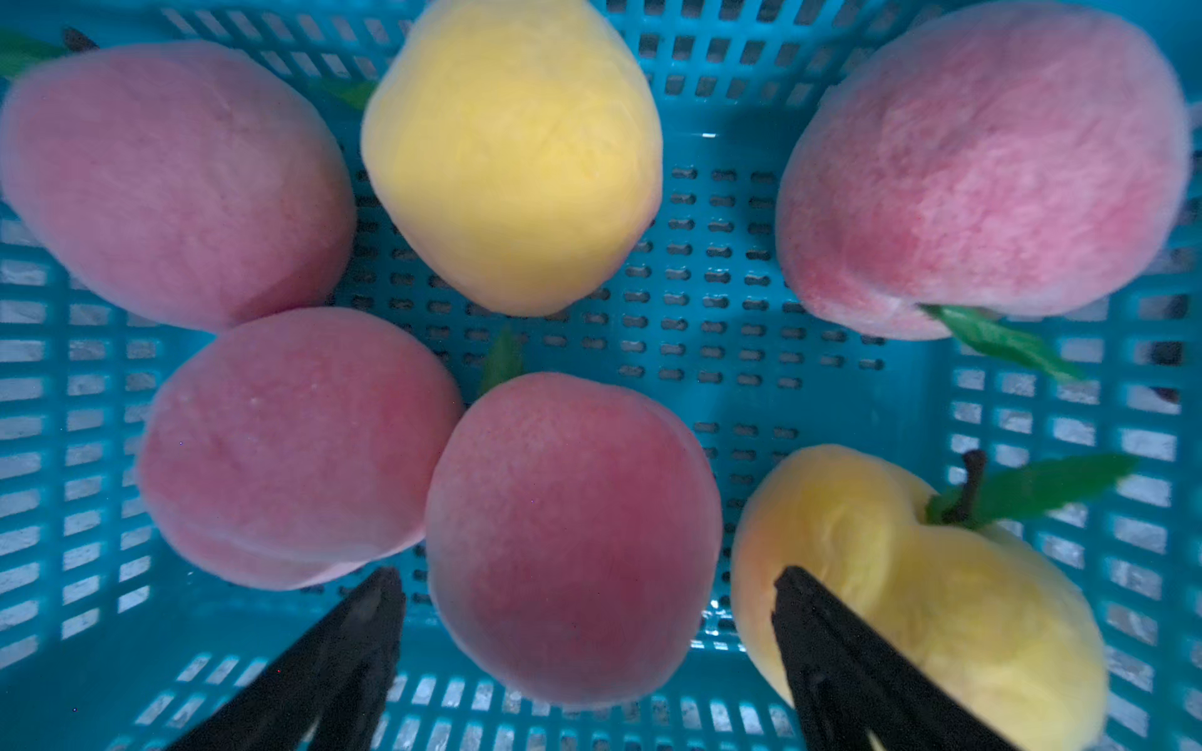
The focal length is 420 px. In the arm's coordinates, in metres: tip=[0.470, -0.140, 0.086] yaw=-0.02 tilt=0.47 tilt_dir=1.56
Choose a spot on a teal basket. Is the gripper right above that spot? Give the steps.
Teal basket: at (131, 639)
Where the gripper would land: (592, 593)
Offset right in the picture ≈ -0.166 m
Offset up in the picture ≈ -0.045 m
Picture right, in the arm's axes = (cos(yaw), sin(yaw)) = (cos(-0.02), sin(-0.02)) = (1.000, -0.020)
Picture up, in the arm's axes = (-sin(yaw), cos(yaw)) = (0.020, 1.000)
Move = offset right × picture right + offset up × picture up = -0.166 × (1.000, -0.020) + (-0.045) × (0.020, 1.000) = (-0.167, -0.042) m
Target = tip + move = (0.470, -0.140) + (-0.167, -0.042) = (0.303, -0.182) m
Length of the move = √((-0.167)² + (-0.042)²) = 0.172 m
Lined up (within 0.02 m)? 0.172 ≥ 0.02, so no
